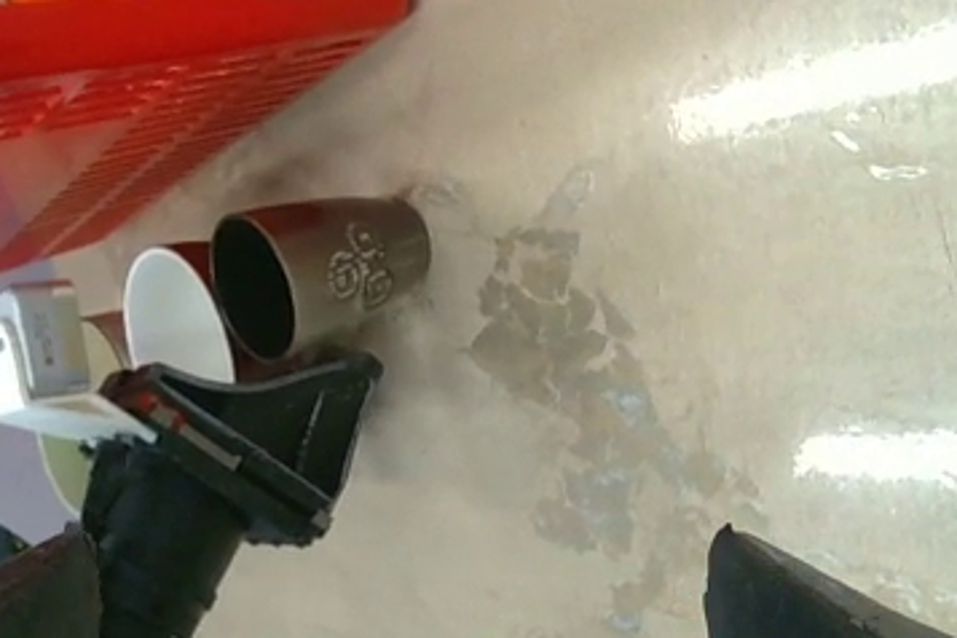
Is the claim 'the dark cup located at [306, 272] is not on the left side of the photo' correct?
No.
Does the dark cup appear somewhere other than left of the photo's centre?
No.
